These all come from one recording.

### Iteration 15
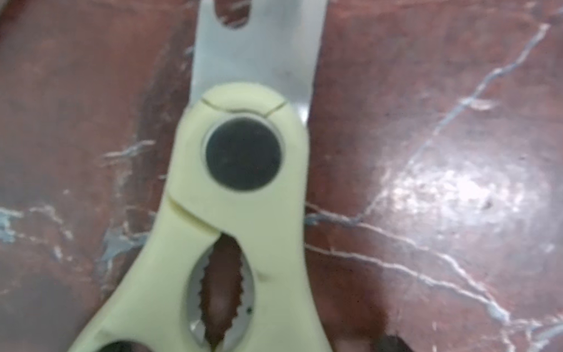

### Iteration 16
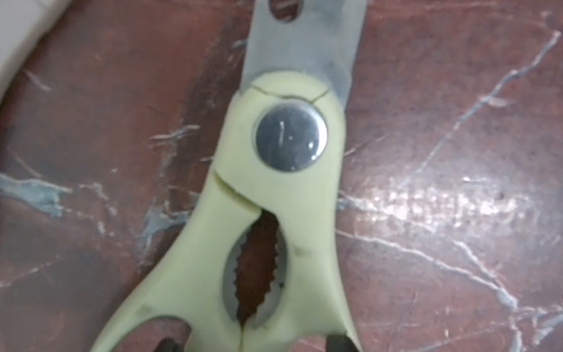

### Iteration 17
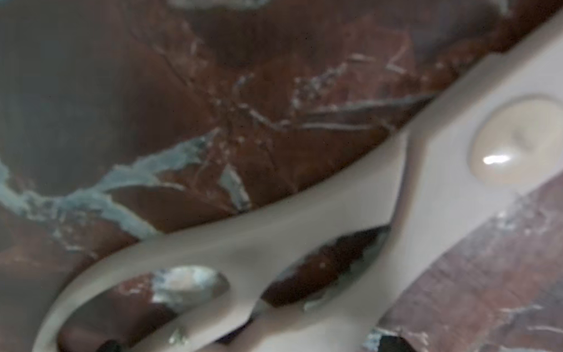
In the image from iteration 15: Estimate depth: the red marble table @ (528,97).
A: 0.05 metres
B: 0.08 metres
B: 0.08 metres
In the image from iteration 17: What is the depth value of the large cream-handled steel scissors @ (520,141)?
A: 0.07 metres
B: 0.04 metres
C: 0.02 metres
A: 0.07 metres
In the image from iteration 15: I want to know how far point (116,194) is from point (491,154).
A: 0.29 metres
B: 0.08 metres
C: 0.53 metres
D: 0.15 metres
B: 0.08 metres
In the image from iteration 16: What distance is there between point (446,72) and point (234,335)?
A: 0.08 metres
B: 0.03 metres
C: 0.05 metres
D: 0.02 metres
A: 0.08 metres
